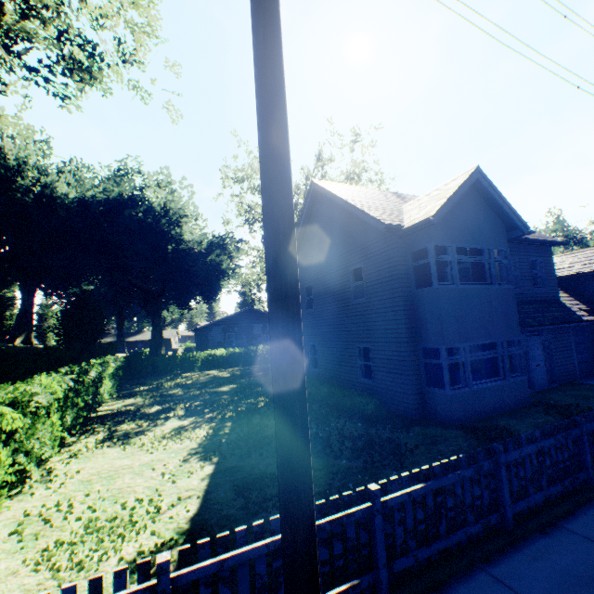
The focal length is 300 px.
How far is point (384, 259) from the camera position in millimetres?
11633

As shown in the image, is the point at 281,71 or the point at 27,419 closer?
the point at 281,71

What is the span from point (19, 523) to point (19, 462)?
8.14 ft

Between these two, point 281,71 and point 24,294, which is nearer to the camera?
point 281,71

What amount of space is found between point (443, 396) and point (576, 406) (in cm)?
509

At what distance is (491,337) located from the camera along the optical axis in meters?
10.8

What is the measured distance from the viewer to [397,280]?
11.0 metres

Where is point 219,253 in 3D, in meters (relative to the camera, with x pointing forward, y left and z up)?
(36.38, 9.49, 5.29)

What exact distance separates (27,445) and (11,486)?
87cm

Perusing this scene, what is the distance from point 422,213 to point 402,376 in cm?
594

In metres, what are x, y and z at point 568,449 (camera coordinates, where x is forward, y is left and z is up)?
(5.70, -5.21, -2.93)

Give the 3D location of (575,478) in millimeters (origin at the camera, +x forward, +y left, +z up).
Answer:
(5598, -5257, -3420)

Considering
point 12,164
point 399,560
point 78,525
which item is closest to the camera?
point 399,560

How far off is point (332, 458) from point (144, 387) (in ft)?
60.6

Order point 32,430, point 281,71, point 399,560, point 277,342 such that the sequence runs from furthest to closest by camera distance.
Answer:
point 32,430 > point 399,560 > point 281,71 > point 277,342

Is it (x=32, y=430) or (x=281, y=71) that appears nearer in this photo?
(x=281, y=71)

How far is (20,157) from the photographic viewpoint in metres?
34.6

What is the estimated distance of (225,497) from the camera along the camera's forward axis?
6273 millimetres

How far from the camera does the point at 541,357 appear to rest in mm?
13766

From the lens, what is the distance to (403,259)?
36.5ft

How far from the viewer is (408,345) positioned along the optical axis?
35.1ft

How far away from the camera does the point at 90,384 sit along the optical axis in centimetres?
1351

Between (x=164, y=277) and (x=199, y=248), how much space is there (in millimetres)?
5397
